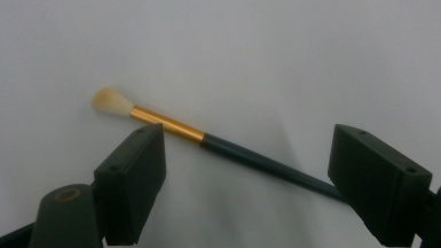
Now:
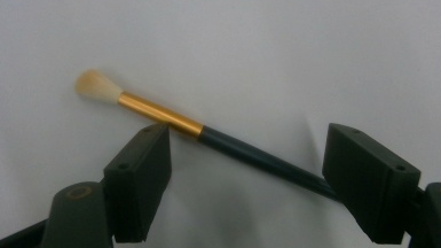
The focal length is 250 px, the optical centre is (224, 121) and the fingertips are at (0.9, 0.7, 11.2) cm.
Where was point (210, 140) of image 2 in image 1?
[211, 146]
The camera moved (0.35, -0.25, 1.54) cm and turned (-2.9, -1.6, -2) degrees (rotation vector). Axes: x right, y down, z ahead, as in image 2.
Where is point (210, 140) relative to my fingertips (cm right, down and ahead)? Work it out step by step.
In image 1: (211, 146)
Lens distortion: small
With the camera's turn undone = (211, 146) rotated by (2.9, 1.6, 2) degrees = (217, 133)
Parallax in x = 217 - 210 = 7 px, too small to triangulate
Estimated depth ≈ 10.8 cm
Right of the camera = (x - centre x) * depth / focal length = (210 - 224) * 10.8 / 250 = -0.6 cm
Down from the camera = (y - centre y) * depth / focal length = (140 - 121) * 10.8 / 250 = 0.8 cm
From the fingertips = (right, down, depth) - fingertips = (-0.6, 0.8, 10.8) - (0.9, 0.7, 11.2) = (-1.5, 0.1, -0.4) cm
Between the fingers? yes
